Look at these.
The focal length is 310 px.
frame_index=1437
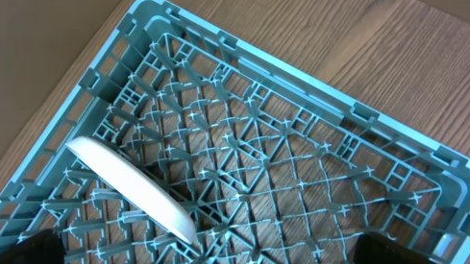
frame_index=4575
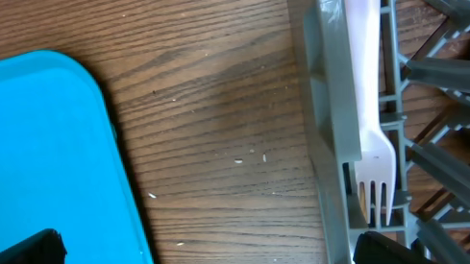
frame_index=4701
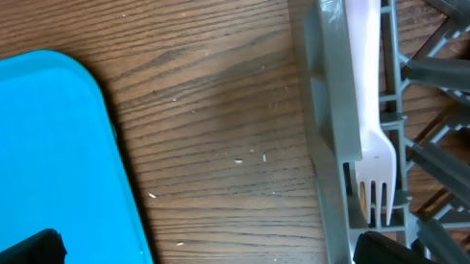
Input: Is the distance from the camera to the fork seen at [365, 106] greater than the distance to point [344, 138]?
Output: Yes.
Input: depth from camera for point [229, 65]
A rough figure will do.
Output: Approx. 23cm.
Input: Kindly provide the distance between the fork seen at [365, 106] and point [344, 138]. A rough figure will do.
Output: Approx. 7cm.
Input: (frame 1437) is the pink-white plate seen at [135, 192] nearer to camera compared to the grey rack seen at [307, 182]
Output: Yes.
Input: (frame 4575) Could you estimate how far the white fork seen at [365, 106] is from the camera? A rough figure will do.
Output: Approx. 18cm.
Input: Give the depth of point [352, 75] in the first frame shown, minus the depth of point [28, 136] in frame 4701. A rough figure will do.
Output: 21cm.
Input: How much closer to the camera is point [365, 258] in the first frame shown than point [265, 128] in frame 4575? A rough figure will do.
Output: 14cm.
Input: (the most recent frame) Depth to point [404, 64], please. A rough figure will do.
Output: Approx. 20cm.
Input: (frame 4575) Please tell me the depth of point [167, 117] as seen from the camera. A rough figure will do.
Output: Approx. 24cm.
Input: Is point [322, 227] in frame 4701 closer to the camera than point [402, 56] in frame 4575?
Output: No.
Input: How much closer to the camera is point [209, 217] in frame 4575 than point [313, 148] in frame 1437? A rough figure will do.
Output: 19cm.
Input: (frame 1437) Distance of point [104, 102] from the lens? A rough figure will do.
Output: Approx. 49cm.
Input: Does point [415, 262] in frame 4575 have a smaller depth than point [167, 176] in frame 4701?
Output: Yes.
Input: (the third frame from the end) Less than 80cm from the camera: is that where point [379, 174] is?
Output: Yes.
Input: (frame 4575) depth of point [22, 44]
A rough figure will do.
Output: Approx. 24cm.
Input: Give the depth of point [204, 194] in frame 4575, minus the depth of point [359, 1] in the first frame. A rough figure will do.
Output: -24cm.
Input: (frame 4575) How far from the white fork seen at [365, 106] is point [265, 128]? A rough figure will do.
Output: Approx. 7cm.
